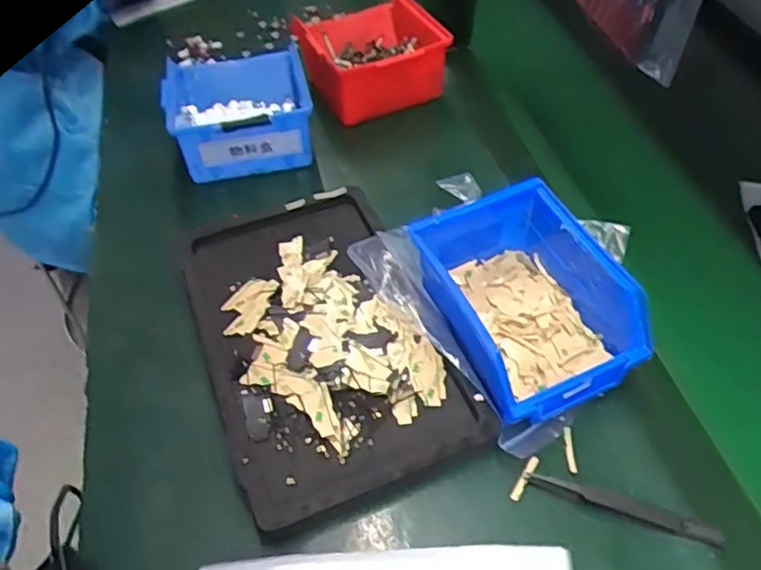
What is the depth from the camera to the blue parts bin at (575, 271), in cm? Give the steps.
Edges: (482, 198), (597, 396)
Physical size parallel to the image plane ≈ 15.4 cm
Size in pixels = √((597 − 482)² + (396 − 198)²) = 229 px
Focal length ≈ 620 px
Depth = focal length × physical size ÷ size in pixels = 620 × 15.4 ÷ 229 = 41.7 cm
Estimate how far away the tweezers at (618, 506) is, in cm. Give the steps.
Edges: (533, 473), (724, 542)
Physical size parallel to the image plane ≈ 11.7 cm
Size in pixels = √((724 − 533)² + (542 − 473)²) = 203 px
Depth = focal length × physical size ÷ size in pixels = 620 × 11.7 ÷ 203 = 35.7 cm
